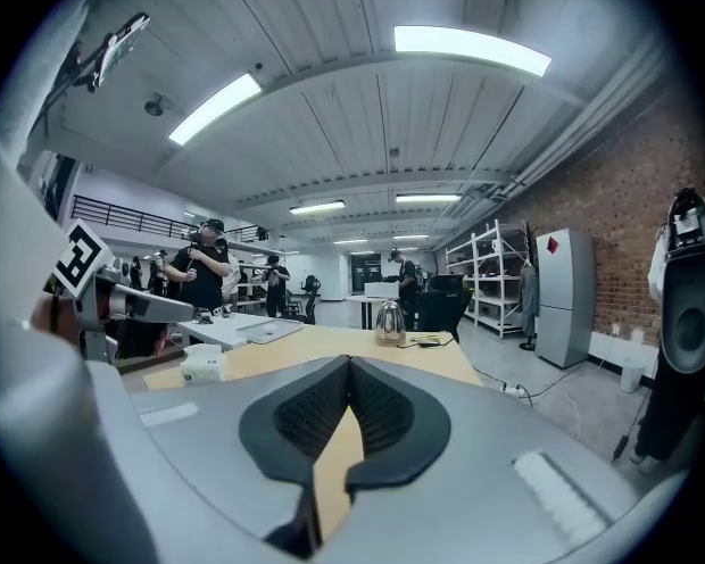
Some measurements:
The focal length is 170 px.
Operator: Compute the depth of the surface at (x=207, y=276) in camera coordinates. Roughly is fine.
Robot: about 4 feet
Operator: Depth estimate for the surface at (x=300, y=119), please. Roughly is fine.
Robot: about 5 feet
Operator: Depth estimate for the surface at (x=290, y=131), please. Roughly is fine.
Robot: about 5 feet
